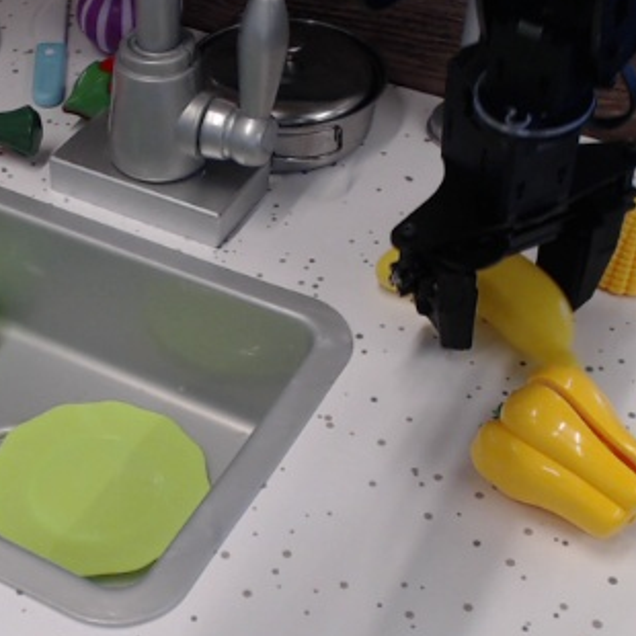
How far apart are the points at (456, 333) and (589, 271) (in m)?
0.058
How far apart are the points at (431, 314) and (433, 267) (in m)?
0.048
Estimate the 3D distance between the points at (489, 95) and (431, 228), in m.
0.052
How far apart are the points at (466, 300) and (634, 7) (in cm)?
12.2
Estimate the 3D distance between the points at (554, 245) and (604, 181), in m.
0.048
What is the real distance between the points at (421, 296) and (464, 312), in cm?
2.7
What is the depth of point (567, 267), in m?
0.497
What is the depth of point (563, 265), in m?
0.499
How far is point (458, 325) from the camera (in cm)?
47.9
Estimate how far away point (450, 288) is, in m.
0.458
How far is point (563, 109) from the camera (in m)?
0.404
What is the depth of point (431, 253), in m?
0.456
